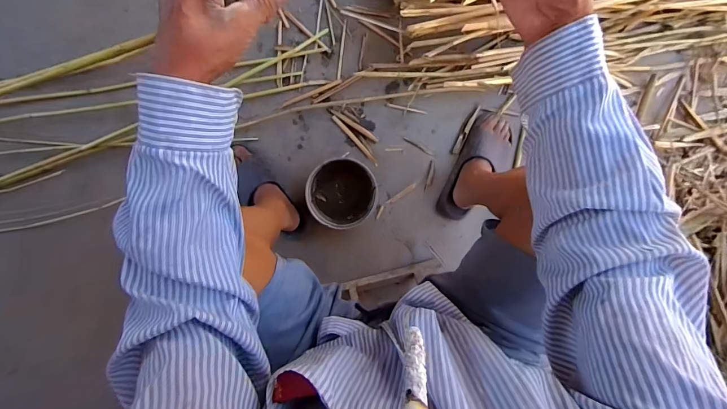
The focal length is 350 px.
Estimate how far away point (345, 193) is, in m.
0.79
